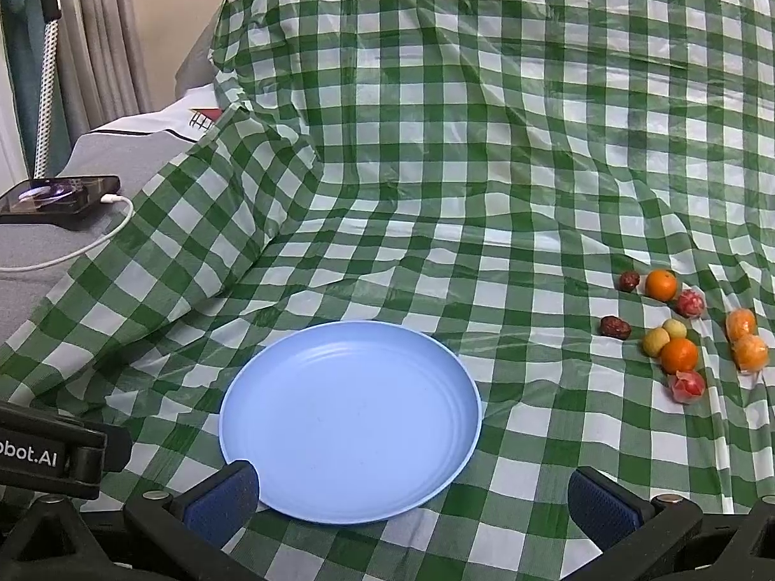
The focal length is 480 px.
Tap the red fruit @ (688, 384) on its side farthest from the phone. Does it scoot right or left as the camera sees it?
Left
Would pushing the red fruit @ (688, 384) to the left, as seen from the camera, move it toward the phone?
Yes
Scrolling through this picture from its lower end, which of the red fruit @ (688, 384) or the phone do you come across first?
The red fruit
